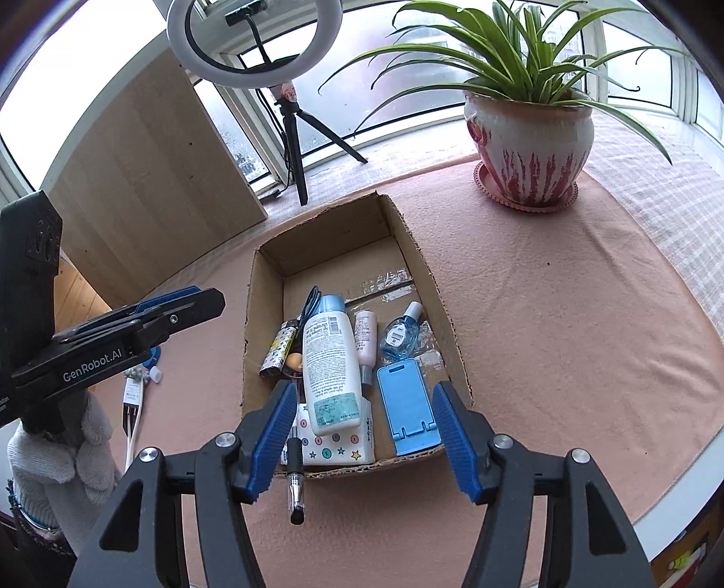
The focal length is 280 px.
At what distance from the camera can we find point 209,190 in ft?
1.37

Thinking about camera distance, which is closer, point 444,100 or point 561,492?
point 561,492

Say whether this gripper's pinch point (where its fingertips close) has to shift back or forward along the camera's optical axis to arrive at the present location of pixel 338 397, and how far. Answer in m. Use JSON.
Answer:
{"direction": "forward", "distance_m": 0.062}

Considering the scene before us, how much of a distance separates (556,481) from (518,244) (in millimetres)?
275

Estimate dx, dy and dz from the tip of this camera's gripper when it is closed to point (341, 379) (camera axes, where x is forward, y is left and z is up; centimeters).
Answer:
(7.4, 1.7, -1.2)

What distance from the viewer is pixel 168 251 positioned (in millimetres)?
482

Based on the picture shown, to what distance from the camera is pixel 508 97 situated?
181 mm

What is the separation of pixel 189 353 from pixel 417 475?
35.6 cm

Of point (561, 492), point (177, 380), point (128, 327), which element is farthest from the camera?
point (177, 380)

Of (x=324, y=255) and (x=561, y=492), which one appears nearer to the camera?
(x=561, y=492)

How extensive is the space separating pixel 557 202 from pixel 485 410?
271 millimetres

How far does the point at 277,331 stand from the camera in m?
0.30

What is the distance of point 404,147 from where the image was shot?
1.542ft

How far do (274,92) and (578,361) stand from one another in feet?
1.74

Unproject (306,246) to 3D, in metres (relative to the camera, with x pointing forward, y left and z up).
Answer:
(0.330, 0.070, 0.082)

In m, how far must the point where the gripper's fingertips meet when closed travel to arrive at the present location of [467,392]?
0.07

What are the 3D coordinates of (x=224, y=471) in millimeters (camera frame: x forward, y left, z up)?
(60, 38, -43)

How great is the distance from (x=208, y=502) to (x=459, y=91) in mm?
721

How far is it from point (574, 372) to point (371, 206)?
270mm

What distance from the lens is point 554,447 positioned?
0.16 meters

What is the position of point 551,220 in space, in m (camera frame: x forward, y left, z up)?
(0.271, -0.230, 0.114)

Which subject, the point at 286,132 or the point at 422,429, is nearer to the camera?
the point at 422,429

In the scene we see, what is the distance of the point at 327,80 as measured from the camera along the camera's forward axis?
0.40 meters

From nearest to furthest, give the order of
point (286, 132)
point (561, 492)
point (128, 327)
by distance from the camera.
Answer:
1. point (561, 492)
2. point (128, 327)
3. point (286, 132)

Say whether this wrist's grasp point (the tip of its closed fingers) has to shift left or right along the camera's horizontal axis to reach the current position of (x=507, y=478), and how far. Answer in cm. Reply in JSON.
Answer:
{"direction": "right", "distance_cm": 3.7}

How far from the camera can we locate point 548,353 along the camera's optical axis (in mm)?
205

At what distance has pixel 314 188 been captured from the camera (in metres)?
0.48
